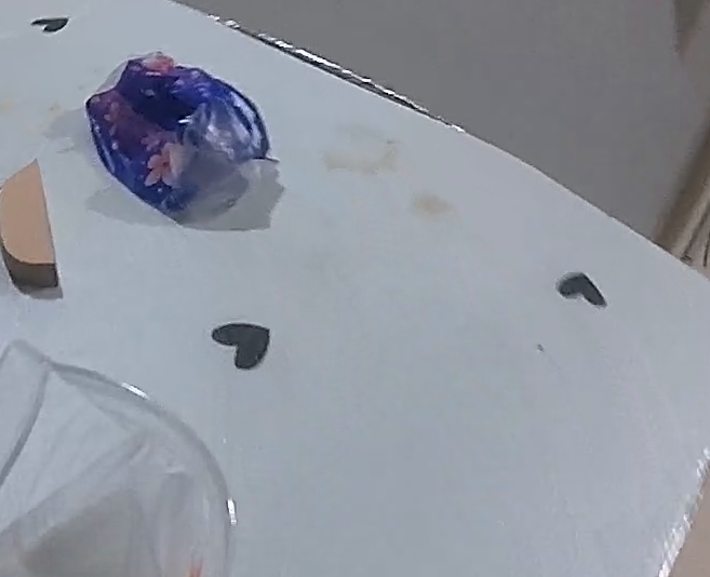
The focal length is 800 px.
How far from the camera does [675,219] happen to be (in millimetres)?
1042

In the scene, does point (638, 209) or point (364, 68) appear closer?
point (638, 209)

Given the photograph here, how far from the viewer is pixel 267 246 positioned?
409 millimetres

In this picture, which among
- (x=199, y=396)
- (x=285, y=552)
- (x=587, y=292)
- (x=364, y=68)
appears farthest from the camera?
(x=364, y=68)

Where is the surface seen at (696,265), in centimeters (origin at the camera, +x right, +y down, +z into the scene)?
(82.1, -7.9, 181.2)

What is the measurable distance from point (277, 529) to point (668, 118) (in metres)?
0.84

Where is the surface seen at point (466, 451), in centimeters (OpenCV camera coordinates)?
(4.8, 6.8, 33.7)

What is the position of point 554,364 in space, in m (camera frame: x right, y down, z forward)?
(0.099, 0.035, 0.388)

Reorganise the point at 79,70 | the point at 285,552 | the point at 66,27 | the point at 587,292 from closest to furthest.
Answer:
the point at 285,552 → the point at 587,292 → the point at 79,70 → the point at 66,27

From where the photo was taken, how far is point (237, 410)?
12.97 inches

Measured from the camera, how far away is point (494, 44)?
1038 mm

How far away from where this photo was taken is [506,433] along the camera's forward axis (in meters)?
0.35

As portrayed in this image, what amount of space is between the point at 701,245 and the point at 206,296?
1683 mm

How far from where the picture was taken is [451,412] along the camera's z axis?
1.154ft

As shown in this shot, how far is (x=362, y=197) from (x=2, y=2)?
362 millimetres

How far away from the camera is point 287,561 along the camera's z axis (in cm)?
28.2

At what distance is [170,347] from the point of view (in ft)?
1.14

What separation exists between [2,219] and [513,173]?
308 millimetres

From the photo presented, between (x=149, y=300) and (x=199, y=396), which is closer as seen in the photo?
(x=199, y=396)

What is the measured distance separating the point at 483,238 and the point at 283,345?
0.483 ft

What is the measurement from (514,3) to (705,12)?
9.84 inches

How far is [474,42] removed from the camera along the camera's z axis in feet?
3.45

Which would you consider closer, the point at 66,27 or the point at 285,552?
the point at 285,552
